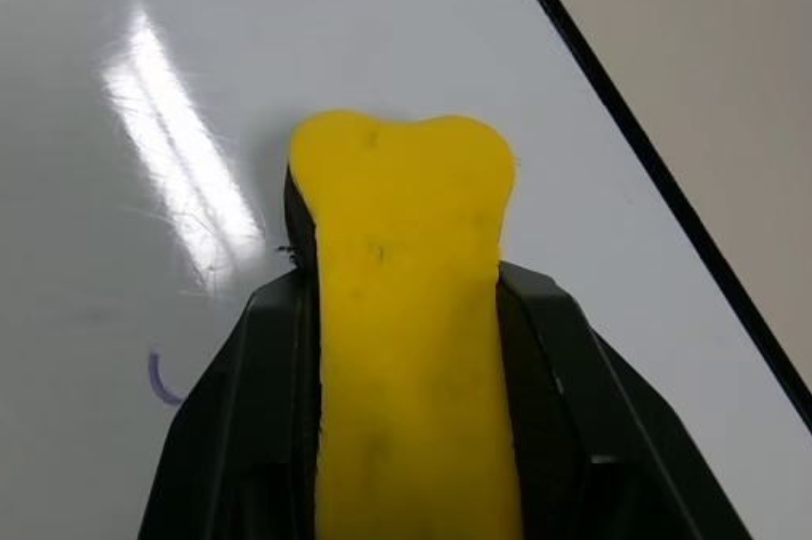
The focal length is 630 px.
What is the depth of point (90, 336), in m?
0.107
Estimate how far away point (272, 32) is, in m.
0.125
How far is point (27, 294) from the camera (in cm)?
10.7
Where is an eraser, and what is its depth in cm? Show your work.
Location: (403, 377)
Endpoints: (321, 359), (501, 350)
Span in the image = √((501 − 321)² + (359 − 350)²) = 180 px
Real span ≈ 2.4 cm
Distance from the camera = focal length × real span ÷ span in the image = 630 × 2.4 ÷ 180 = 8.4 cm
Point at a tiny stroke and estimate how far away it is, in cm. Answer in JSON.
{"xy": [155, 374], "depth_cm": 10.7}
